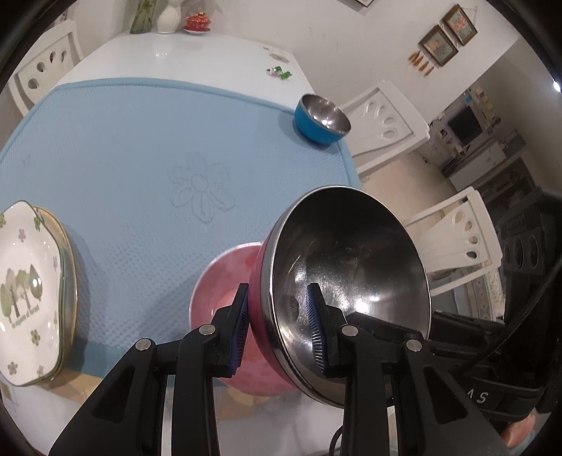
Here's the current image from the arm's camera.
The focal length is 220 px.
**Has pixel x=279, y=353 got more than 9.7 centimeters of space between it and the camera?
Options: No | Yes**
No

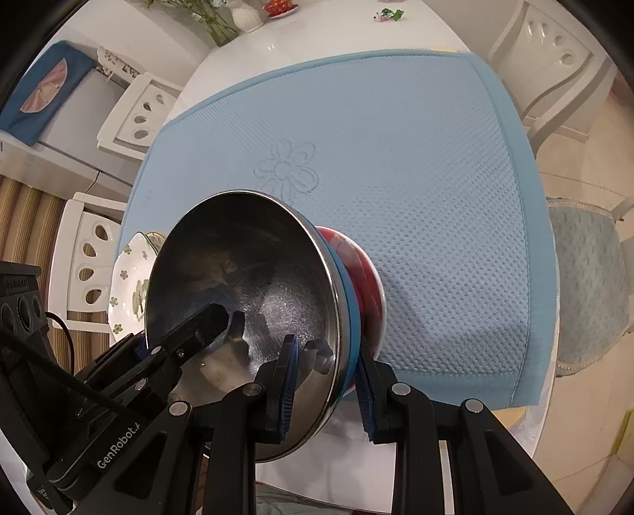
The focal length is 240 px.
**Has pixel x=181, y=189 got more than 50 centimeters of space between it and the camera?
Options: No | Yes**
No

